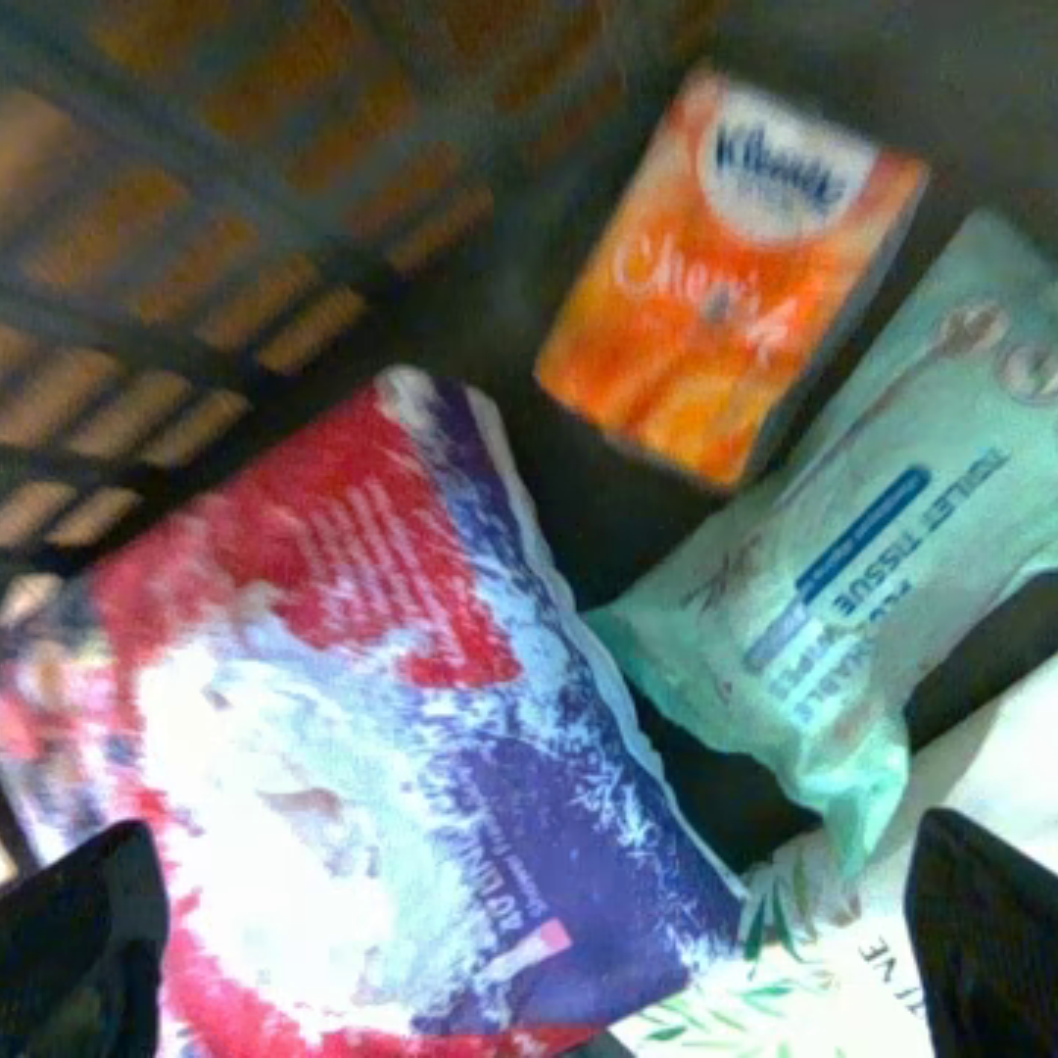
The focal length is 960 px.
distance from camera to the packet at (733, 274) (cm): 19.5
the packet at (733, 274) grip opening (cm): 5.1
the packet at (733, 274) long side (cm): 7.5
